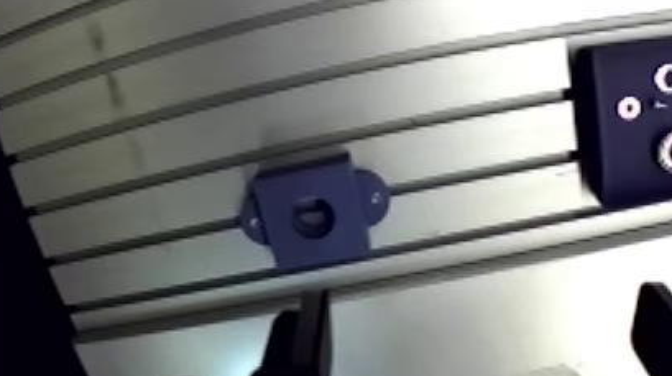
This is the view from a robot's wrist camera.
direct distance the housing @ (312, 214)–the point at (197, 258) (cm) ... 10.8
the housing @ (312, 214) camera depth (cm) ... 49.8
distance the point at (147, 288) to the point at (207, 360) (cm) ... 8.4
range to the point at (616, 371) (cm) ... 52.1
